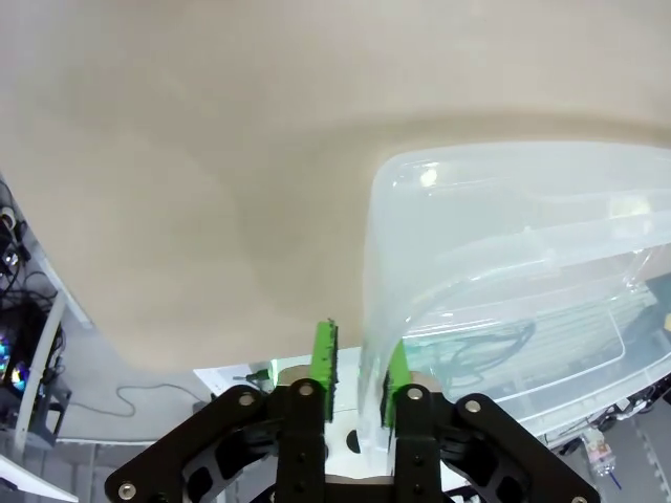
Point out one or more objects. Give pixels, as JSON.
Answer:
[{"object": "thin wall", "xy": [373, 314]}]

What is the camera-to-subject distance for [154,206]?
0.182 meters

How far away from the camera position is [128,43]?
0.409 ft

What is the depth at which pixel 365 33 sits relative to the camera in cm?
14.0

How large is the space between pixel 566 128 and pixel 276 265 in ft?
0.622

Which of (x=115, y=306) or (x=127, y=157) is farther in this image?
(x=115, y=306)

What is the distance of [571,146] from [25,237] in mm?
1700

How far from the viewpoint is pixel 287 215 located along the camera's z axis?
199 millimetres

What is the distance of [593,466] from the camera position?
86.9 cm

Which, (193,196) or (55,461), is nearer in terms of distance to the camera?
(193,196)

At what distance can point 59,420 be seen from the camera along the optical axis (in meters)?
1.803

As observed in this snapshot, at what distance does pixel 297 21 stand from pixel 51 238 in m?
0.180

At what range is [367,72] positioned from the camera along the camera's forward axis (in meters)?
0.153

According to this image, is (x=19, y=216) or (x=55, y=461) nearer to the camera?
(x=19, y=216)

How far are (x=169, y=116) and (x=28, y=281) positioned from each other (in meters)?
1.752

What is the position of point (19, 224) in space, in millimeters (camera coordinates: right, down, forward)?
(-1250, -128, 1127)

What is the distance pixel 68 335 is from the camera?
156.3 cm

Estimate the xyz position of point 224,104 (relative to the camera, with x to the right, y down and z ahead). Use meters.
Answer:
(-0.049, -0.067, 0.153)
